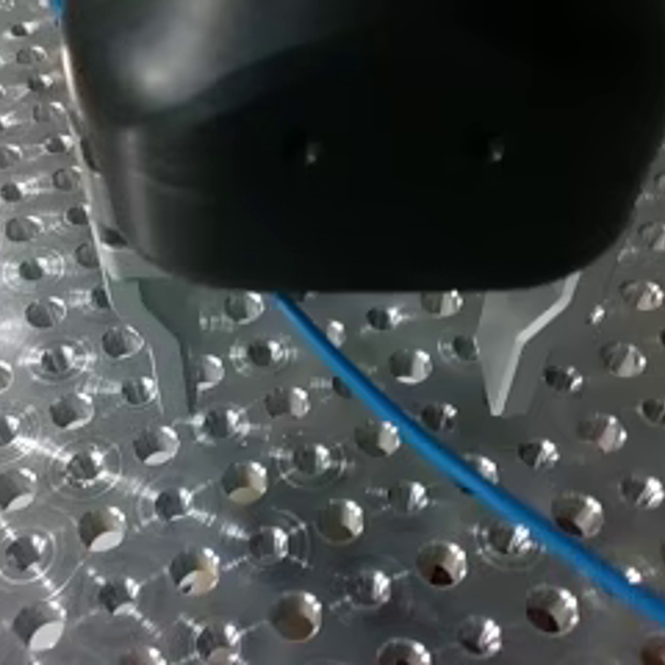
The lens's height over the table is 15 centimeters.
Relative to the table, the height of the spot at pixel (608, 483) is 0 centimeters.
